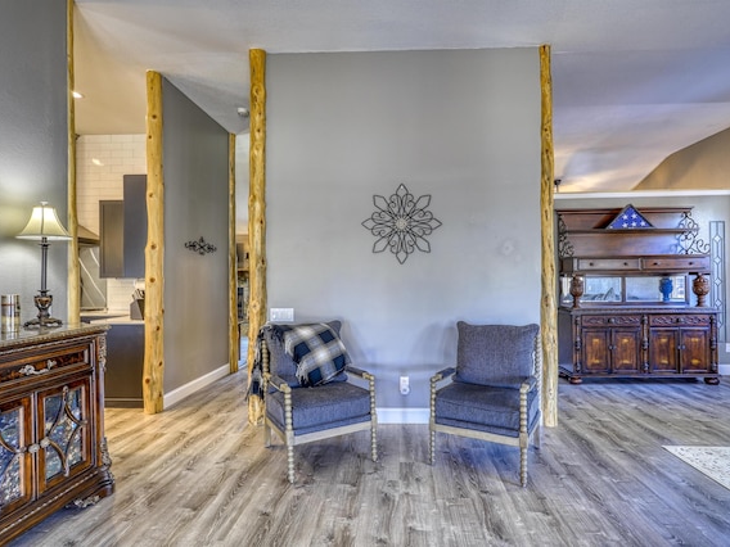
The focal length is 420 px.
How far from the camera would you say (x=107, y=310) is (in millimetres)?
5416

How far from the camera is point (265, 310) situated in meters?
3.87

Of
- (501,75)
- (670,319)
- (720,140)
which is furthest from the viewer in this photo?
(720,140)

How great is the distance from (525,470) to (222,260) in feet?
14.8

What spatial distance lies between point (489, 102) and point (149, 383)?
4168mm

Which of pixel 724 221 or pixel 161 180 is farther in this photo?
pixel 724 221

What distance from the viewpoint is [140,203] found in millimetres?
4553

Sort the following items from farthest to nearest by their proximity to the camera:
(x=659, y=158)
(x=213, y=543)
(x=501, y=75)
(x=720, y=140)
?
(x=659, y=158) → (x=720, y=140) → (x=501, y=75) → (x=213, y=543)

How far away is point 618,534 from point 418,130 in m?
3.25

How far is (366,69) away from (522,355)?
2.84 metres

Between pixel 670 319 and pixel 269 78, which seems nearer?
pixel 269 78

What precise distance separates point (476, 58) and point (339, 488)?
3.68 meters

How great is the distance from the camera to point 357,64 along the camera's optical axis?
387cm

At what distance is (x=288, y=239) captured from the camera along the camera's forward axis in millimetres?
3883

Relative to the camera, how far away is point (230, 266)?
593cm

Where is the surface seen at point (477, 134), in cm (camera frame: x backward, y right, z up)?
(-377, 102, 126)

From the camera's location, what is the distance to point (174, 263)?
15.1 feet

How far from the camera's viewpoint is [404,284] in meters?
3.81

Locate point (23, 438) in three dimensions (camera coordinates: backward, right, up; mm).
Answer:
(-2132, -1667, -808)

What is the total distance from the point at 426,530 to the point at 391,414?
1642 millimetres

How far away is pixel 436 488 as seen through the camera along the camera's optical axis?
2.62 metres

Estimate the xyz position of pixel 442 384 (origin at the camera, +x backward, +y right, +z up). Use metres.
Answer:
(-3.77, 0.70, -1.00)

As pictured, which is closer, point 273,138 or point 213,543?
point 213,543
